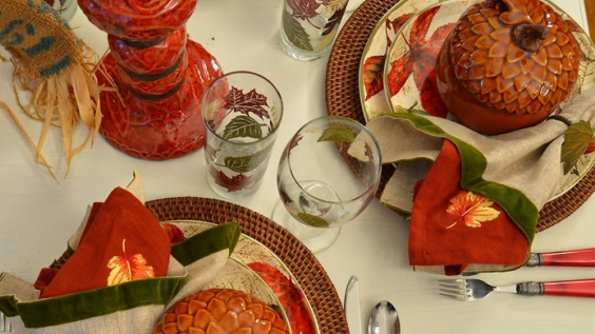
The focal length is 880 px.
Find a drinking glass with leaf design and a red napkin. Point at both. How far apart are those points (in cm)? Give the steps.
Drinking glass with leaf design: at (326, 179), depth ≈ 92.5 cm
Red napkin: at (459, 222), depth ≈ 85.4 cm
Gap in the image plane ≈ 13.2 cm
Depth gap = 92.5 - 85.4 = 7.1 cm
Distance = √(gap in the image plane² + depth gap²) = √(13.2² + 7.1²) = 15.0 cm
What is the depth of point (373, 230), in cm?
93.1
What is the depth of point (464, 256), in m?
0.852
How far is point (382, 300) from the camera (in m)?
0.907
